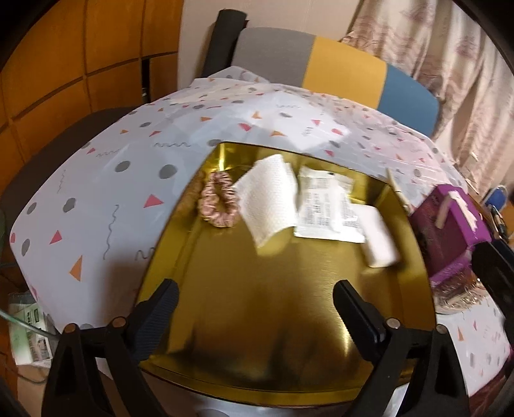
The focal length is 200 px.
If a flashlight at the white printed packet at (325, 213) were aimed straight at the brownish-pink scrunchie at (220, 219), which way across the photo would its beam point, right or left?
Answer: left
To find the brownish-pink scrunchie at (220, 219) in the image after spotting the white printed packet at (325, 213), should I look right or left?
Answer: left
